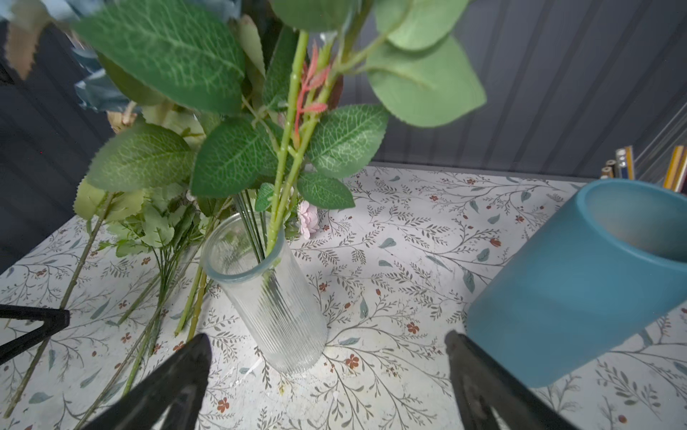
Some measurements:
- distance from camera to pixel [307, 415]? Roughly is fine.
- 27 cm
- distance from camera to the teal cup at pixel [580, 290]? Roughly is fine.
- 17 cm
- distance from camera to pixel [224, 250]? Roughly is fine.
- 21 cm
- distance from camera to pixel [120, 180]? Roughly is fine.
- 12 cm
- distance from camera to pixel [267, 272]? Roughly is fine.
- 19 cm
- distance from camera to pixel [290, 143]? Roughly is fine.
- 14 cm
- Pixel [399, 411] is how far from the camera? Roughly is fine.
- 27 cm
